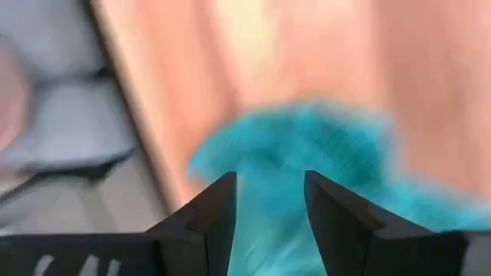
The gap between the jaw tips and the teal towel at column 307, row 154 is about 0.066 m.
